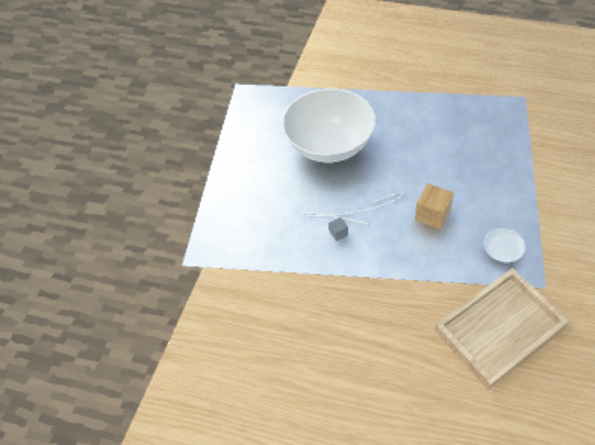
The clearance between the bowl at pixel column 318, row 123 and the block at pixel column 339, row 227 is 0.11 m.
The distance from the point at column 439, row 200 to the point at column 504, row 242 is 0.12 m.
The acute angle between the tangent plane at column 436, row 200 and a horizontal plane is 1 degree.
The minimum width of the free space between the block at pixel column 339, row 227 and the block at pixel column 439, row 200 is 0.11 m.
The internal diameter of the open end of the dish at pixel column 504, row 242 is 0.06 m.
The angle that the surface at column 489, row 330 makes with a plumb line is 90 degrees.
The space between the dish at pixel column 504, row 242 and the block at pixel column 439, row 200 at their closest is 0.07 m.
